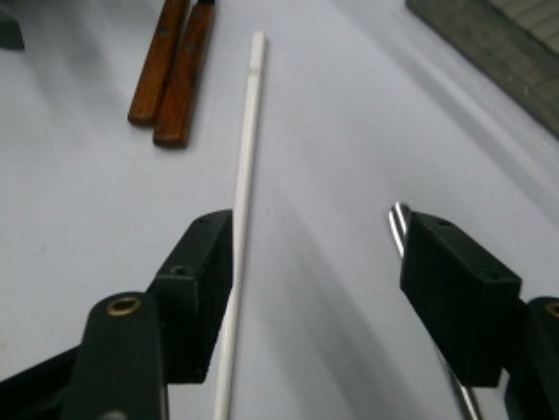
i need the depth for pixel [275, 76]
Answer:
20.6 cm.
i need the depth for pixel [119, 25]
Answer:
23.8 cm.
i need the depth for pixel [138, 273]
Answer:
16.7 cm.
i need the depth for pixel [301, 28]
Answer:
21.9 cm.
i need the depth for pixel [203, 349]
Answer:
7.5 cm.
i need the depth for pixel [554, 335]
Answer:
6.0 cm.
